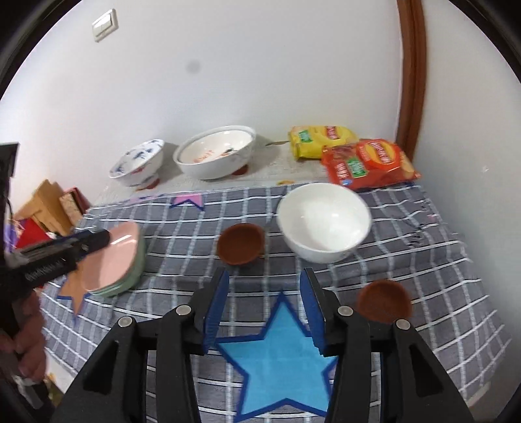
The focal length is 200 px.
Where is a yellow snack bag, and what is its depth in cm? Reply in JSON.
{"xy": [308, 141], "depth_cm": 40.9}
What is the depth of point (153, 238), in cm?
33.7
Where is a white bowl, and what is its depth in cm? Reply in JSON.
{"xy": [322, 221], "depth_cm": 28.8}
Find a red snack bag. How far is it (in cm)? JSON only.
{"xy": [368, 163], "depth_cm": 32.3}
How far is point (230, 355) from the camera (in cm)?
19.4
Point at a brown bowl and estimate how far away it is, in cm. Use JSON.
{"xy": [241, 243], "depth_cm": 29.1}
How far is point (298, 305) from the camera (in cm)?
22.9
